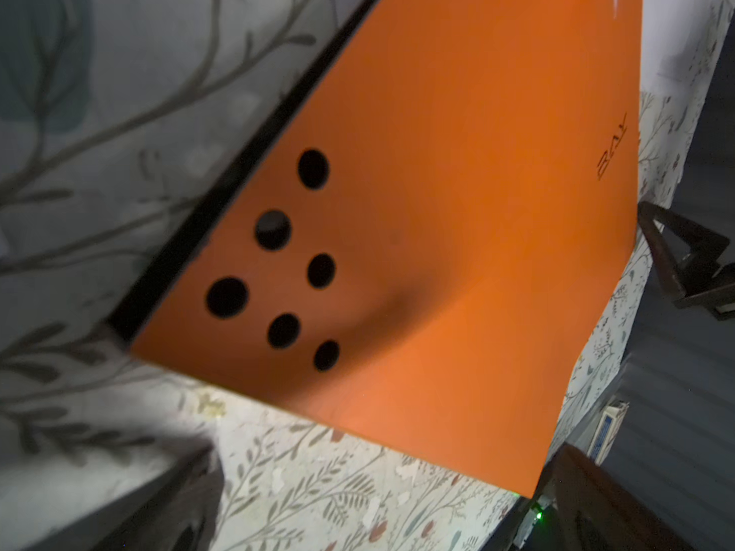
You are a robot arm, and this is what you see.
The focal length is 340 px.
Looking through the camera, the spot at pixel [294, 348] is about 9.0 centimeters away.
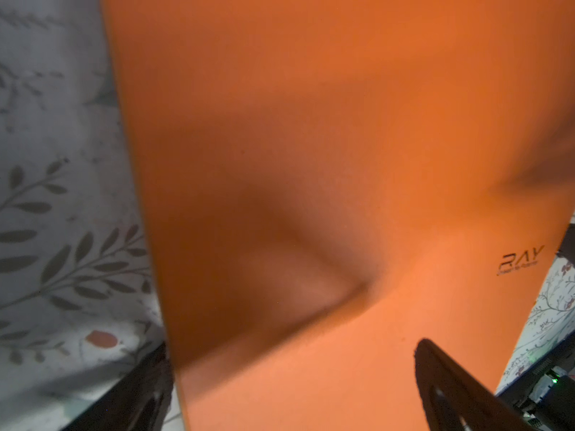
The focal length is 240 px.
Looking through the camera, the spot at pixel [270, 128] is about 7.2 centimeters away.
